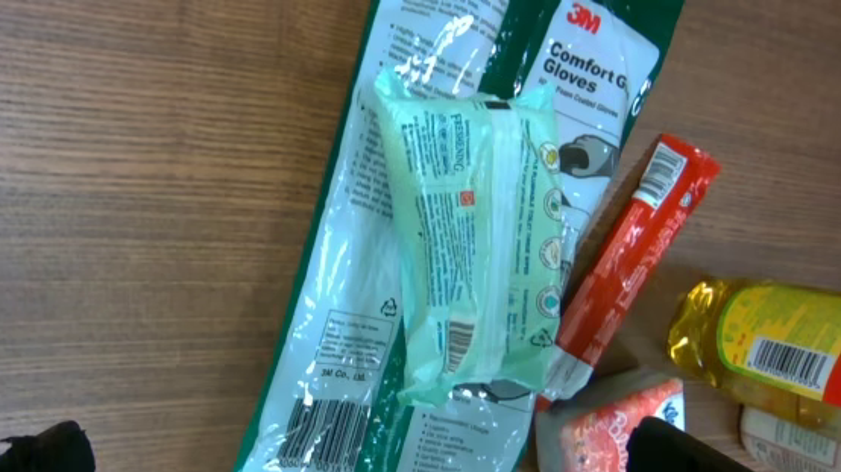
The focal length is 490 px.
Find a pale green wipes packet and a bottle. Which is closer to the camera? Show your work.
Pale green wipes packet: pixel (469, 149), depth ~ 17.8 cm
Bottle: pixel (762, 334), depth ~ 23.0 cm
Comparison: 17.8 < 23.0
Closer: pale green wipes packet
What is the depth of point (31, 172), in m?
0.176
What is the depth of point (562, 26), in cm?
20.8
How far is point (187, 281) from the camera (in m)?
0.197
